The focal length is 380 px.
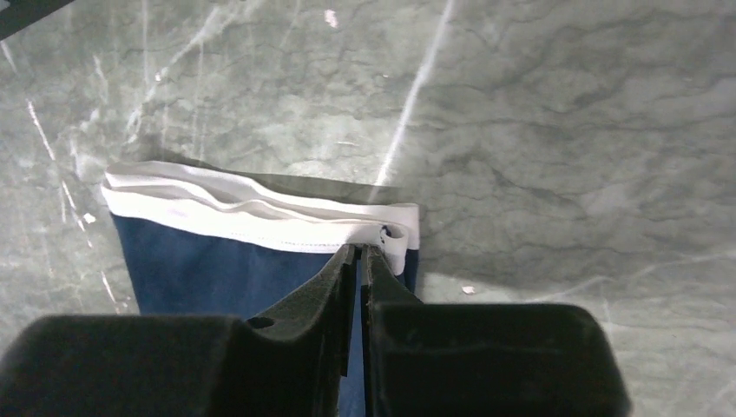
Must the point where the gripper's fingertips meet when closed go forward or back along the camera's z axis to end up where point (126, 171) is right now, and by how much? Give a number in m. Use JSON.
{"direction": "forward", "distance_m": 0.020}

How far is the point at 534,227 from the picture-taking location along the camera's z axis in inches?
5.03

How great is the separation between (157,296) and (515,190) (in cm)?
18.8

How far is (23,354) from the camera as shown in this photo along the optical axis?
3.2 centimetres

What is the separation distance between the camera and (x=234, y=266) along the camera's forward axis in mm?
178

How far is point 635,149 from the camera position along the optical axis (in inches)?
4.25

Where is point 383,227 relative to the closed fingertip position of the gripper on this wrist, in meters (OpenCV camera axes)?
(0.009, -0.011, -0.008)

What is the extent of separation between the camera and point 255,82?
5.40 inches

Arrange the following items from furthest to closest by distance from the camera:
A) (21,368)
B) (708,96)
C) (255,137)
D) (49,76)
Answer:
(49,76) → (255,137) → (708,96) → (21,368)

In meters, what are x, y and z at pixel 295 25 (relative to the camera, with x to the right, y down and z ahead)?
(-0.026, -0.060, 0.123)

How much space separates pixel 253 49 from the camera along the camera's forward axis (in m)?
0.132

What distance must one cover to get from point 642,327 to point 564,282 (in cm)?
3.1

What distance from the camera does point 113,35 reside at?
0.147 metres

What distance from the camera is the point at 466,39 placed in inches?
4.31

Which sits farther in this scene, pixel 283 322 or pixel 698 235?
pixel 698 235

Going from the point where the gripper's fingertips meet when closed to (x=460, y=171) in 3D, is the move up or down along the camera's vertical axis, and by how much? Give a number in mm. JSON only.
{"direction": "up", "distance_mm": 31}

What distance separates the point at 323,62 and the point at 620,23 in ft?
0.282

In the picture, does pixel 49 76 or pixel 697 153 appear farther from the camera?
pixel 49 76

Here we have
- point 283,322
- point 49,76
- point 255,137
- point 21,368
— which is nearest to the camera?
point 21,368

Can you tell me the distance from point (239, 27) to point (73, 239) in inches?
6.92

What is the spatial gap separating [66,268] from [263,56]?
20.7 cm

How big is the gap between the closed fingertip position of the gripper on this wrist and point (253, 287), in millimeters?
63

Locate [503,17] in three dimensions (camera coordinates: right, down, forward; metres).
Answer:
(0.036, -0.053, 0.104)

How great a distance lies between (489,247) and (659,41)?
7.7 cm

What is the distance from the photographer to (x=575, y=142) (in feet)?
0.369

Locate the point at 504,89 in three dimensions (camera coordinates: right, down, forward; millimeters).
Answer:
(39, -35, 112)

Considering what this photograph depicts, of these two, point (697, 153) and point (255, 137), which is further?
point (255, 137)
